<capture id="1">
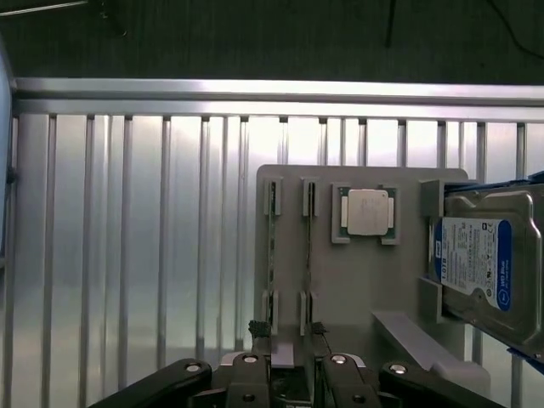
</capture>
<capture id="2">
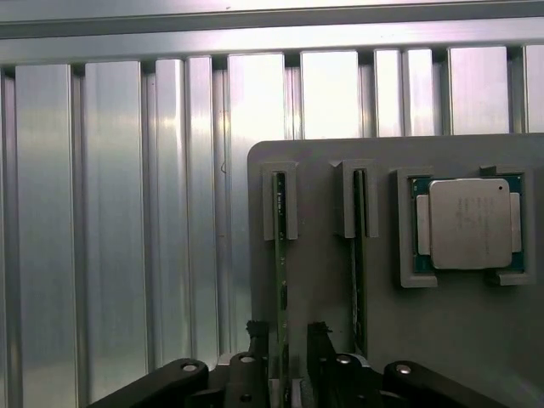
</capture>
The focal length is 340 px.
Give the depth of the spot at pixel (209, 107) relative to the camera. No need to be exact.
18cm

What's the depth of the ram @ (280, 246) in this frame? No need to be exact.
16cm

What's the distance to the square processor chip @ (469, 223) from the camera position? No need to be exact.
16cm

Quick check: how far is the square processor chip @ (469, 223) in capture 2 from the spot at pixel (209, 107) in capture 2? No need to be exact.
14cm

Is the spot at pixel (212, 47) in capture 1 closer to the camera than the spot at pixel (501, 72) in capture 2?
no

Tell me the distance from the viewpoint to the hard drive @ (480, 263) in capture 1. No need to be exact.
24cm

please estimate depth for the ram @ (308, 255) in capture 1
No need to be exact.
33cm

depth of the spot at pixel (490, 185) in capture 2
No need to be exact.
16cm

